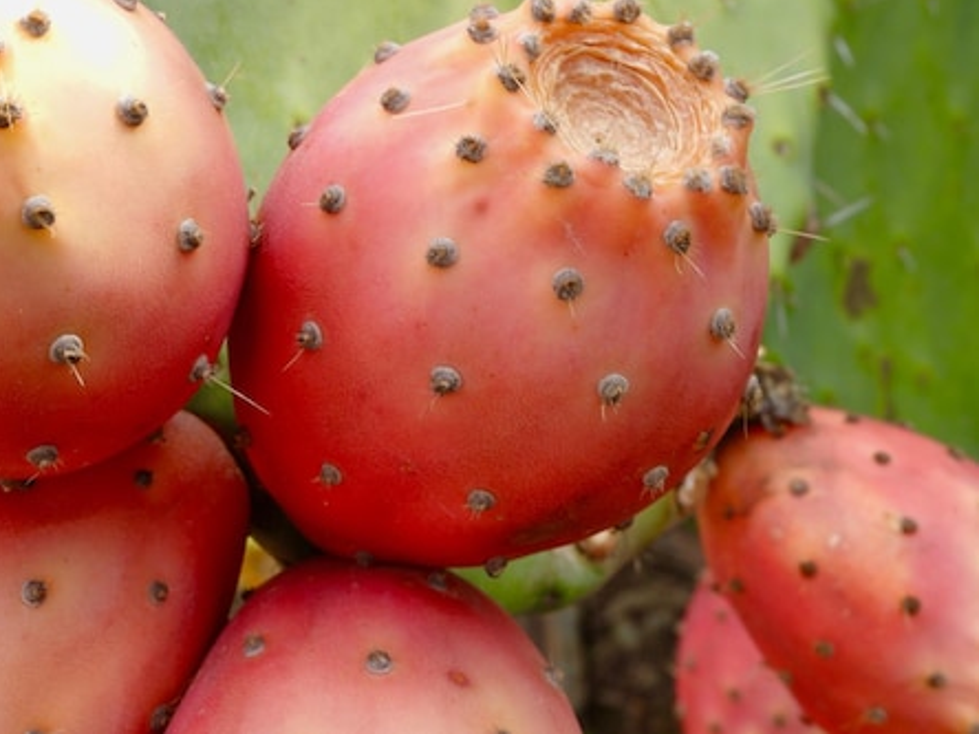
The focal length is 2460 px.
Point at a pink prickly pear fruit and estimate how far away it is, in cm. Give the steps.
Position in the image: (503, 287)
Edges: (318, 543), (689, 27)
Span in pixels = √((689 - 318)² + (543 - 27)²) = 636 px
Real span ≈ 6.1 cm
Distance = focal length × real span / span in pixels = 2460 × 6.1 / 636 = 23.6 cm
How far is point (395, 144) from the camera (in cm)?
23.8
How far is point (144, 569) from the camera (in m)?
0.254
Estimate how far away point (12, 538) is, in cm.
24.9
